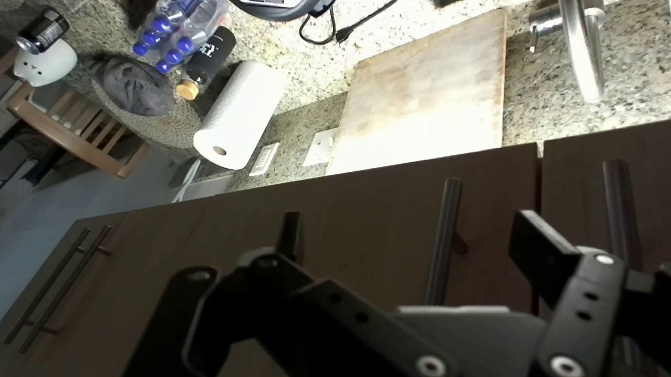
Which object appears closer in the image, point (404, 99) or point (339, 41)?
point (404, 99)

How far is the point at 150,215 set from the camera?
2.057 ft

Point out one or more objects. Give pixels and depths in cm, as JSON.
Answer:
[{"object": "post", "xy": [460, 244], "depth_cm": 26.0}, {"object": "cutting board", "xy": [424, 105], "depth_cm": 78.6}, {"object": "faucet", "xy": [582, 53], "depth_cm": 46.8}, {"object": "paper towel roll", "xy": [241, 112], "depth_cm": 104.6}]

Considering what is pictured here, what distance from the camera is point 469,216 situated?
0.909 feet

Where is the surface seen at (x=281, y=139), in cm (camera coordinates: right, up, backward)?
(-17.4, 15.3, -117.9)

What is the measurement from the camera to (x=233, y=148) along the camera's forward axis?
103.3 centimetres

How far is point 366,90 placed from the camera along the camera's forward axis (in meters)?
0.934

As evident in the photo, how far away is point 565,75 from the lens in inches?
27.19

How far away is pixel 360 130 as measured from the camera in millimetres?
872

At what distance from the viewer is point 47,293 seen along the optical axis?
0.639 meters

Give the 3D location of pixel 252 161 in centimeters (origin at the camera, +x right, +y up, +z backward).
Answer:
(-26.9, 8.8, -120.7)

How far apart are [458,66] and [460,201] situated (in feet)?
1.980

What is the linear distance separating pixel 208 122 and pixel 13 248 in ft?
8.181

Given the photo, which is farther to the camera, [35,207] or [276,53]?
[35,207]

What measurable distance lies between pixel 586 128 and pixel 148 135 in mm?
1359

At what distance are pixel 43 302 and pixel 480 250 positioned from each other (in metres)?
0.698

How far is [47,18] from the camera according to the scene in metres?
0.995

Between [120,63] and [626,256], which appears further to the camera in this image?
[120,63]
